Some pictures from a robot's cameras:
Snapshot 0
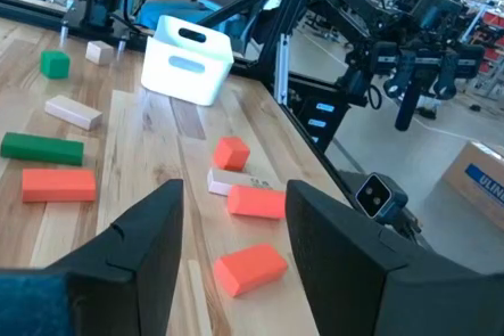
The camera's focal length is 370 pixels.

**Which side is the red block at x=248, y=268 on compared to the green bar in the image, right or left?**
right

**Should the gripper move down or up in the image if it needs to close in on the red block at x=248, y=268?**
down

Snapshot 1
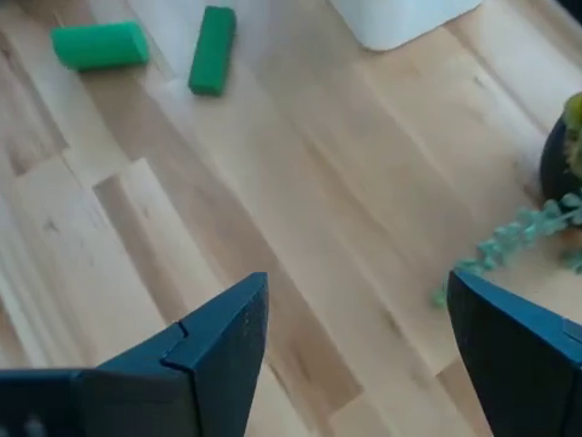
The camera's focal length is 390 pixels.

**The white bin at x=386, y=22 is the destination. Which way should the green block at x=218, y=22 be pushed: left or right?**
right

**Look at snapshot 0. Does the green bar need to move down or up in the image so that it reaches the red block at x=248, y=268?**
down

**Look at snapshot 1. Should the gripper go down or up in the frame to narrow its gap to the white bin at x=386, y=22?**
up

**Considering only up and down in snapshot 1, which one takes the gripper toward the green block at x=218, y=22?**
up

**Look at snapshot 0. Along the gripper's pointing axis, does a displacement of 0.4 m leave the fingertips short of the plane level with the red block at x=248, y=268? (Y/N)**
N

